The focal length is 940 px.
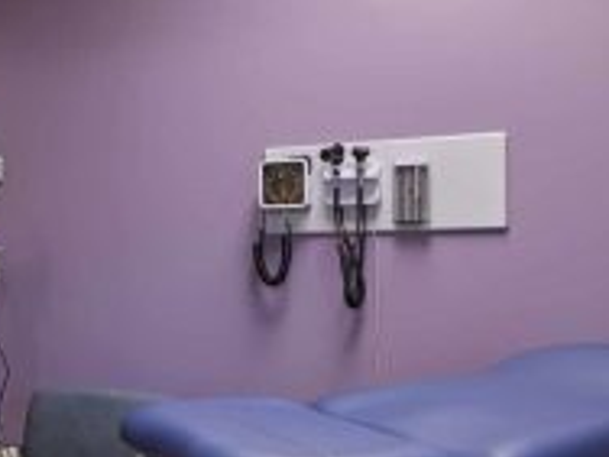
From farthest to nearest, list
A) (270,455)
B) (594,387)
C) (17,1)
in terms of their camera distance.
1. (17,1)
2. (594,387)
3. (270,455)

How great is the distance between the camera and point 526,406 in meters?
1.89

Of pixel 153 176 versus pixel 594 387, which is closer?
pixel 594 387

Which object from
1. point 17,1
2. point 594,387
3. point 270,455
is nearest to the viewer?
point 270,455

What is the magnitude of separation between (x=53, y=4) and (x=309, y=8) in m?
1.01

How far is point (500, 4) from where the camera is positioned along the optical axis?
3100 millimetres

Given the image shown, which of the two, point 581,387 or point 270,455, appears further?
point 581,387

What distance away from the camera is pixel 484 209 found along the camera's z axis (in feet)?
10.1

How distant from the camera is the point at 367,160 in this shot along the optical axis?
10.3ft

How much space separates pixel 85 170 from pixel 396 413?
6.39 feet

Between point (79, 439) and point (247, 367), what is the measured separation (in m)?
0.64

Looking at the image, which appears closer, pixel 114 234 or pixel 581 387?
pixel 581 387

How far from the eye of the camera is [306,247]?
3.24m

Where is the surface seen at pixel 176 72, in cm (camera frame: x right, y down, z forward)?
(-48, -56, 340)

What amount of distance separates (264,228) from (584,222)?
0.96 metres

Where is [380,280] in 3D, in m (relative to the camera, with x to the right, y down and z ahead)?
(0.22, 0.17, 3.17)

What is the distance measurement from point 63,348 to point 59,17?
50.3 inches

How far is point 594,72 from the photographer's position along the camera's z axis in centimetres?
303

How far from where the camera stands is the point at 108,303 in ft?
11.3

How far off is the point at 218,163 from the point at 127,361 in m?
0.80

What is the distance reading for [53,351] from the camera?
3.49 metres

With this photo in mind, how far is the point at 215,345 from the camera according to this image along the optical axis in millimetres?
3308

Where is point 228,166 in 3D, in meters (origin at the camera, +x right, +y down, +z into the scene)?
(-0.28, -0.21, 3.32)
